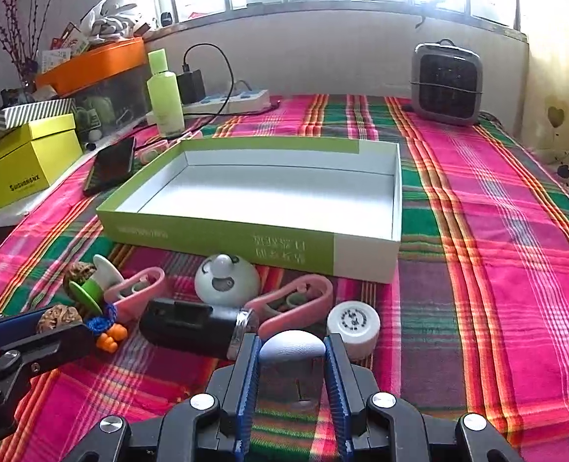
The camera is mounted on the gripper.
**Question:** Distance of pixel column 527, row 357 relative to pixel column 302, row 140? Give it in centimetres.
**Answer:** 26.6 cm

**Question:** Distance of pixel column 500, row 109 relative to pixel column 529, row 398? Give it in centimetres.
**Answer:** 73.4 cm

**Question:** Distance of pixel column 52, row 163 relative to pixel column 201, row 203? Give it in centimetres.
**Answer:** 39.7 cm

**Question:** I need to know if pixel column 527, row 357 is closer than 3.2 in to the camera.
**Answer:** no

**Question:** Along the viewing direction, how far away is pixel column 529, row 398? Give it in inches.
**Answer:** 4.1 in

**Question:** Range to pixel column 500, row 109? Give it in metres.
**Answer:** 0.571 m

